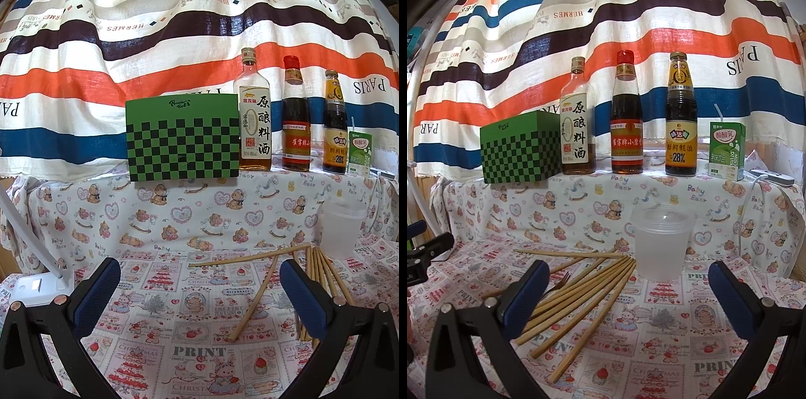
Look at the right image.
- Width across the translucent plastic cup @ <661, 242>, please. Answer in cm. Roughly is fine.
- about 8 cm
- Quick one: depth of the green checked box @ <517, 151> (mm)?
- about 300 mm
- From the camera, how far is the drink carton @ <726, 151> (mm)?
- about 300 mm
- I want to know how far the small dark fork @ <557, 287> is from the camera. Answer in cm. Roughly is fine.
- about 25 cm
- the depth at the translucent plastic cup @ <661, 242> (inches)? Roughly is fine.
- about 10 in
